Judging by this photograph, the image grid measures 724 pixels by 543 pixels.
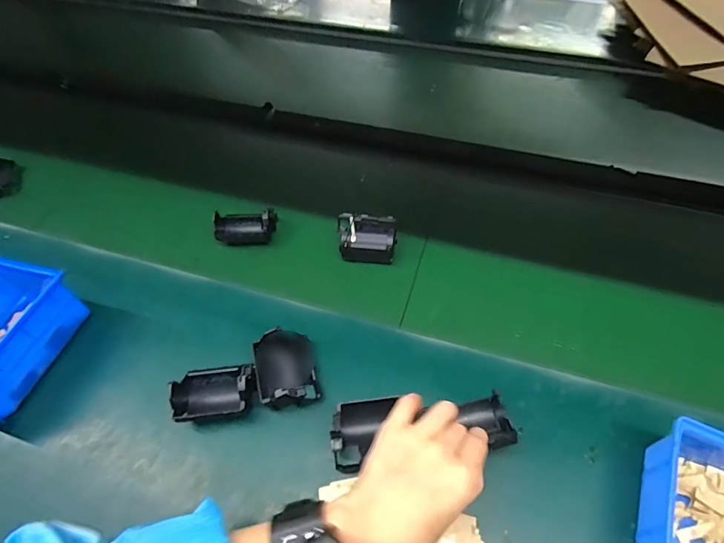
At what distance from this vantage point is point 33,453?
411 mm

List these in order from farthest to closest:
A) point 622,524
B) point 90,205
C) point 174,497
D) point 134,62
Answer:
point 134,62 → point 90,205 → point 174,497 → point 622,524

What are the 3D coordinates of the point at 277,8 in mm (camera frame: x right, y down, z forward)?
(-185, -583, 954)

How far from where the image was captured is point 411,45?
1.015 meters

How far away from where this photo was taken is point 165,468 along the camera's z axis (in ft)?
1.266

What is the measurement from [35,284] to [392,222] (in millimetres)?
405

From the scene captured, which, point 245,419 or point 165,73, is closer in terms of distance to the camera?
point 245,419

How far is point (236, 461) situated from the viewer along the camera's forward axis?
0.386 m

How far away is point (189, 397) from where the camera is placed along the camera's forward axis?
1.346 feet

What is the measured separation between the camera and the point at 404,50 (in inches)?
39.70

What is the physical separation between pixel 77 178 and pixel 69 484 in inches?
16.81

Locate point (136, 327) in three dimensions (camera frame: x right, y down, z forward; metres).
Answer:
(-0.244, 0.061, 0.475)

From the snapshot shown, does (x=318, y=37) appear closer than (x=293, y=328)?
No

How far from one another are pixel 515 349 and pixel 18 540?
0.423 meters

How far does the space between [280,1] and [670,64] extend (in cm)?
80.2

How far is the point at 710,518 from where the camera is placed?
31.9cm

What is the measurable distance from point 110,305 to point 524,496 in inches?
17.86

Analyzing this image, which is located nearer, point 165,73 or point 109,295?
point 109,295

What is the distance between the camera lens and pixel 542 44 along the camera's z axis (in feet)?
2.741

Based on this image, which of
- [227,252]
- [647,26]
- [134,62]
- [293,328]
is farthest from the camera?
[134,62]

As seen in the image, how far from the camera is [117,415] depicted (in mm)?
420

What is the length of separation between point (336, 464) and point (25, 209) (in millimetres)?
576

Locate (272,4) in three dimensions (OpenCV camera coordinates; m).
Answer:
(-0.200, -0.605, 0.977)
